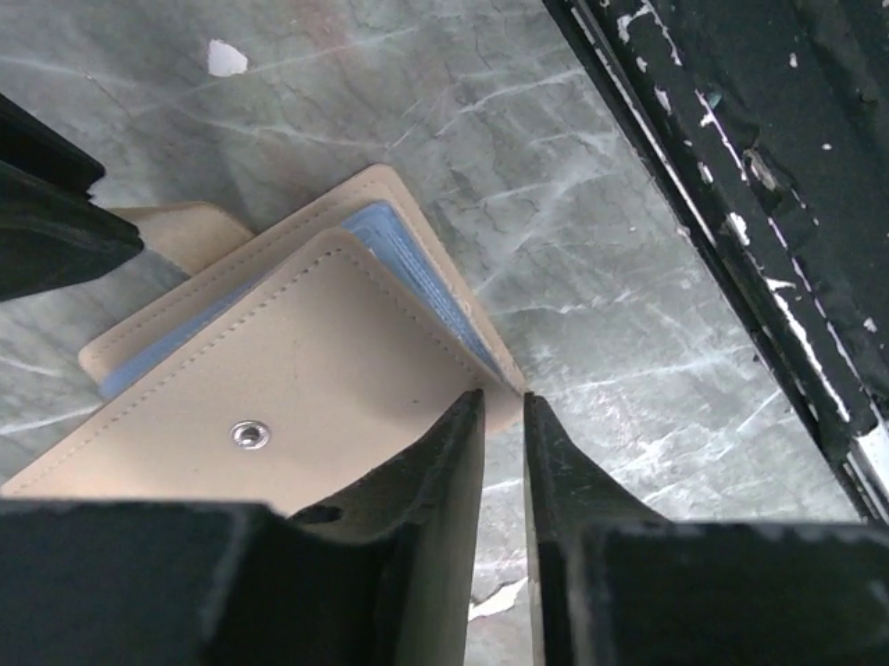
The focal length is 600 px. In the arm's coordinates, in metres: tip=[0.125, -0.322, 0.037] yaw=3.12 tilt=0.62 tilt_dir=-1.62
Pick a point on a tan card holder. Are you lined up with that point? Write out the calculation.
Tan card holder: at (328, 361)
Going straight down, the gripper lands at: (505, 398)
Offset right in the image ~ -0.039 m
Offset up in the image ~ 0.015 m
Image right, in the arm's axes = (cos(yaw), sin(yaw)) = (cos(3.12), sin(3.12)) = (-1.000, 0.022)
Image up, in the arm's axes = (-sin(yaw), cos(yaw)) = (-0.022, -1.000)
Move = offset right * image right + offset up * image up = -0.039 * (-1.000, 0.022) + 0.015 * (-0.022, -1.000) = (0.039, -0.016) m
Target = tip + move = (0.125, -0.322) + (0.039, -0.016) = (0.164, -0.338) m
Length of the move = sqrt(0.039**2 + (-0.016)**2) = 0.042 m
Lined up (within 0.02 m)? 0.042 >= 0.02, so no
